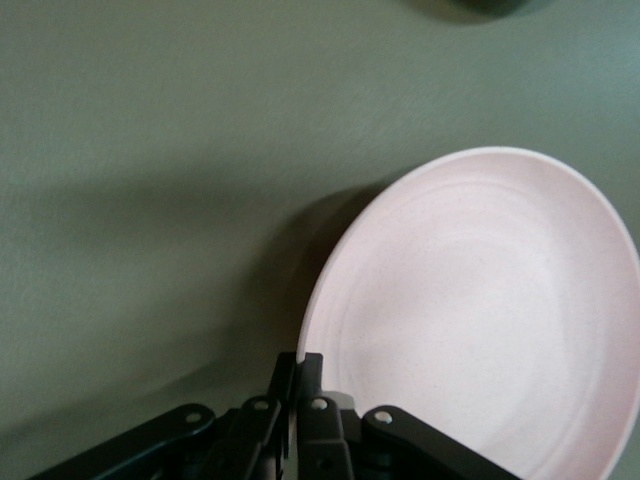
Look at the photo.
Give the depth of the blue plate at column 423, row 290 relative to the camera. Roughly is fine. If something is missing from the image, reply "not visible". not visible
